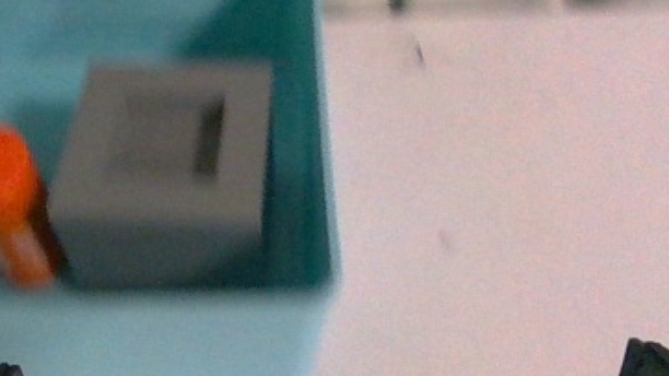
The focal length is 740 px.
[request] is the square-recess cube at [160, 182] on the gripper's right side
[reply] no
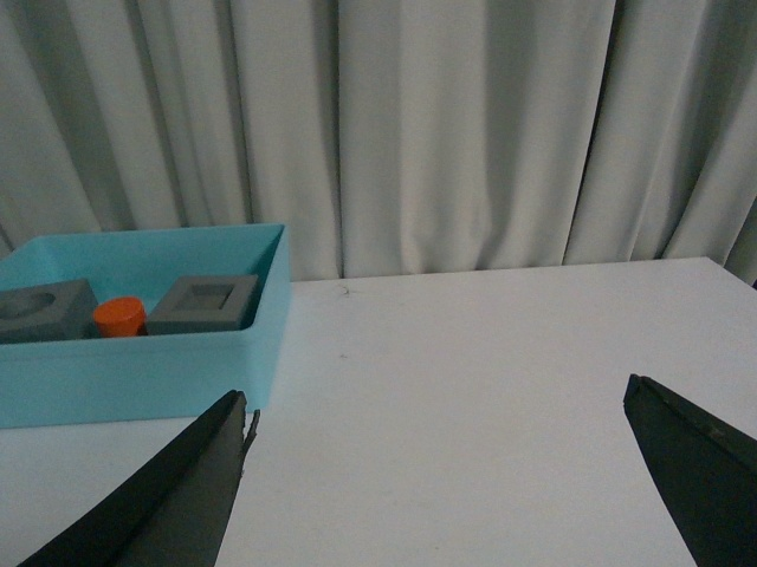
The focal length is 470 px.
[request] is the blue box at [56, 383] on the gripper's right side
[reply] no
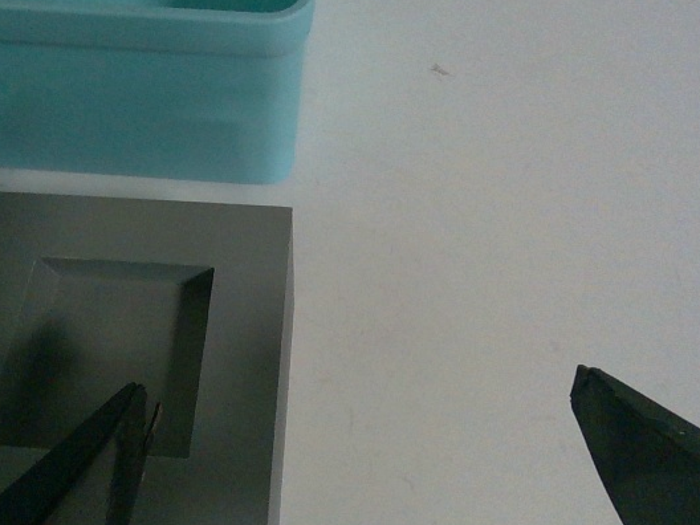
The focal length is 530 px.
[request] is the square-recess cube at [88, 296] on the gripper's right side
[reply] no
